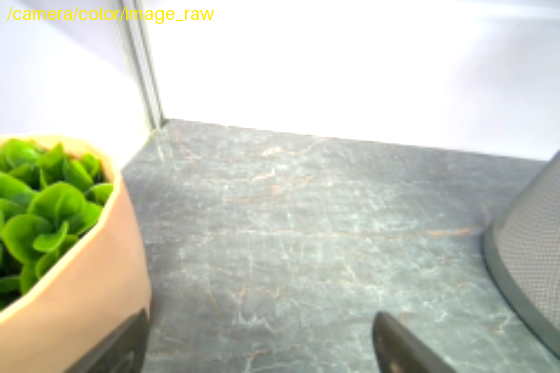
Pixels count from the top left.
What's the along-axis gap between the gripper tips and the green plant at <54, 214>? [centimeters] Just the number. 3.8
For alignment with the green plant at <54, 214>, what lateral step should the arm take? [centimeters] left by 9.9
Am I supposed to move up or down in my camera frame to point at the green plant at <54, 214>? up
